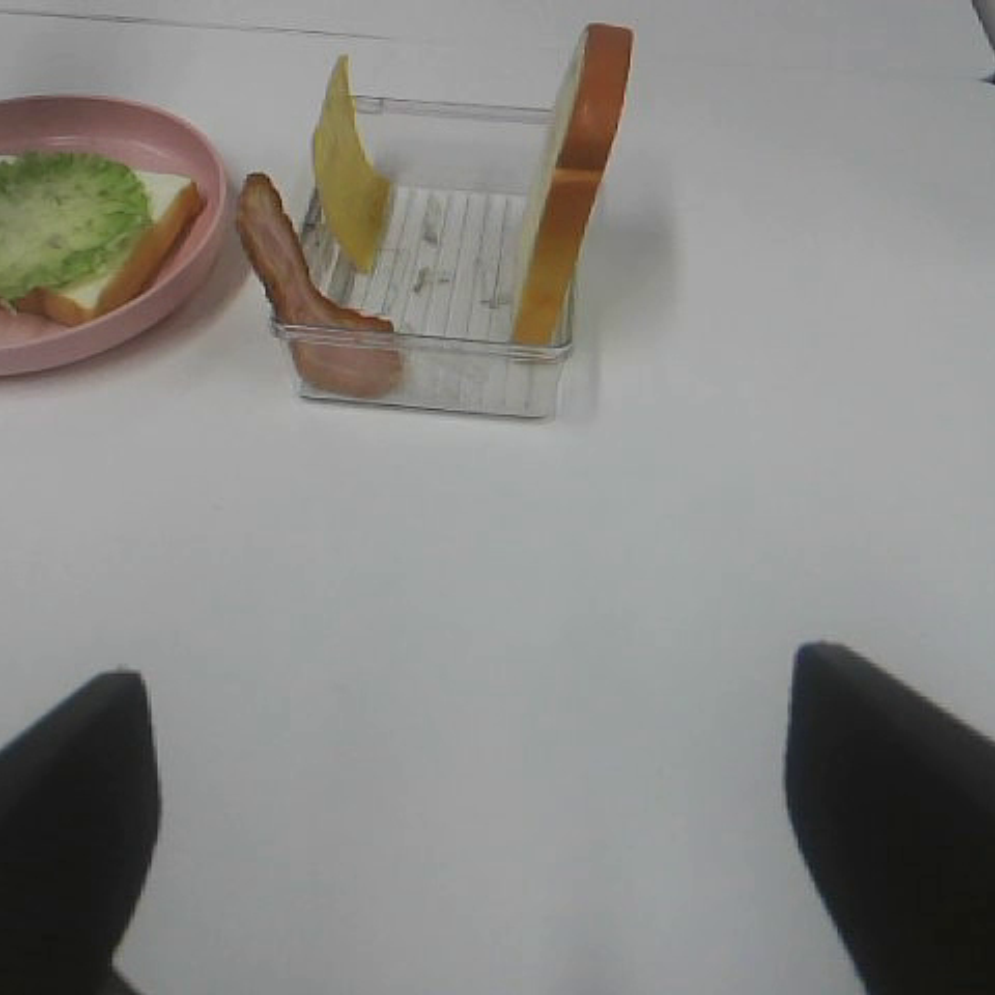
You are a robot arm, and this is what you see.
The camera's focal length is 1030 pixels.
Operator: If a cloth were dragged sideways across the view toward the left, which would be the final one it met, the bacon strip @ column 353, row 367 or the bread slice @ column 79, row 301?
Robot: the bread slice
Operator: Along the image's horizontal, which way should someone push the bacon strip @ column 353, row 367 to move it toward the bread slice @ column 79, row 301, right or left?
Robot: left
